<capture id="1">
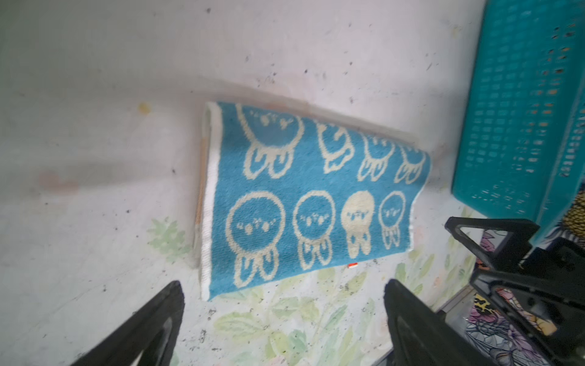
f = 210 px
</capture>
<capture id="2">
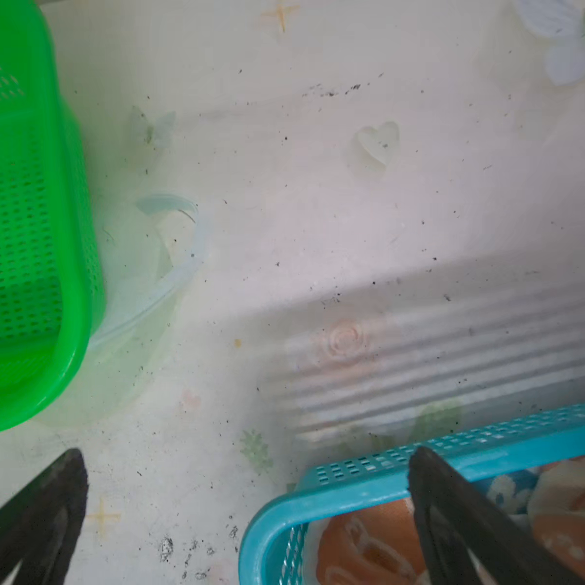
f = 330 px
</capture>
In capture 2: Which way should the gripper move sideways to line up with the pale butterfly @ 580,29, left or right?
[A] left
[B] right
B

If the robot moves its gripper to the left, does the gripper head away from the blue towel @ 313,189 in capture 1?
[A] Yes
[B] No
A

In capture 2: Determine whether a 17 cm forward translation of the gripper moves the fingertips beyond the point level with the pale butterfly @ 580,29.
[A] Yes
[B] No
B

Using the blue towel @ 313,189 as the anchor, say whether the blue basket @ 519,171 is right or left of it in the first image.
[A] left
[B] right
B

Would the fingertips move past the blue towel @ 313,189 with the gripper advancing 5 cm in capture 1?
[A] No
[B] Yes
A

